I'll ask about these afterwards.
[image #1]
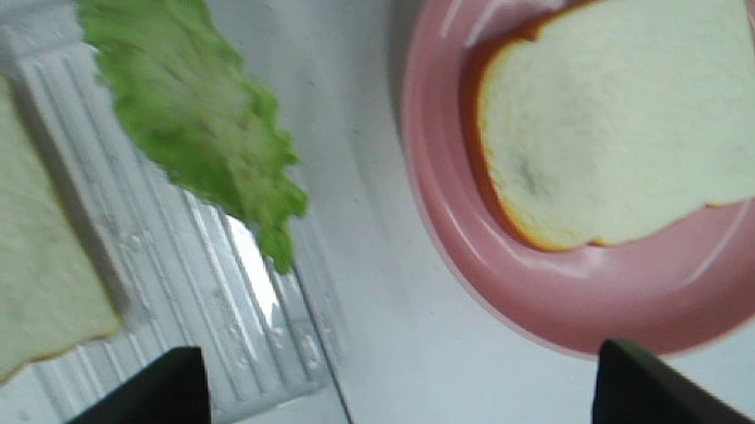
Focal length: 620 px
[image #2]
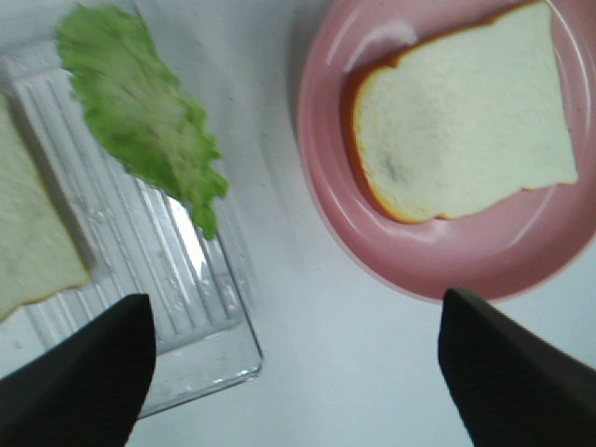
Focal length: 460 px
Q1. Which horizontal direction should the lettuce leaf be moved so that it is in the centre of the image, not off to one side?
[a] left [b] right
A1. b

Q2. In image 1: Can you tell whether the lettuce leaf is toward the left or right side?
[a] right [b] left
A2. b

